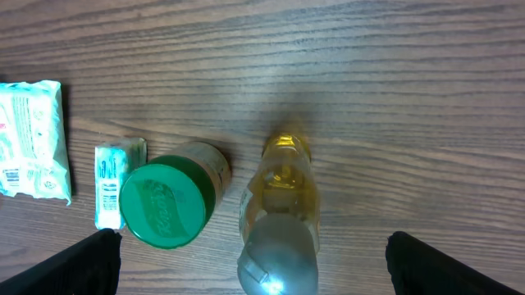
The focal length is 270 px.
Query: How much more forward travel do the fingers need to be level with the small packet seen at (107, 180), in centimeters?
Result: 11.8
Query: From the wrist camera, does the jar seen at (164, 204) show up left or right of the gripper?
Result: left
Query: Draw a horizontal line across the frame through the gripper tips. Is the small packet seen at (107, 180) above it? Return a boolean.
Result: true
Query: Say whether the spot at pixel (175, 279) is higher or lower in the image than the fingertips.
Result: lower
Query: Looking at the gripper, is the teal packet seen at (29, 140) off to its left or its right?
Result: left
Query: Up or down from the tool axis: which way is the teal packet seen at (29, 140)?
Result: down
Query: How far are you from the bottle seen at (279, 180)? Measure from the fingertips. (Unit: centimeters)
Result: 4.4
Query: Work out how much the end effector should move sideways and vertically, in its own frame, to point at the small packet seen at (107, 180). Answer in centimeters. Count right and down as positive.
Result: [-12.9, 4.8]
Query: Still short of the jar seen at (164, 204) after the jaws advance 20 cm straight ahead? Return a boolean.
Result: false
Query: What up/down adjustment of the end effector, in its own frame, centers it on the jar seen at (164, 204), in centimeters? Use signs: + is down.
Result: 4.4
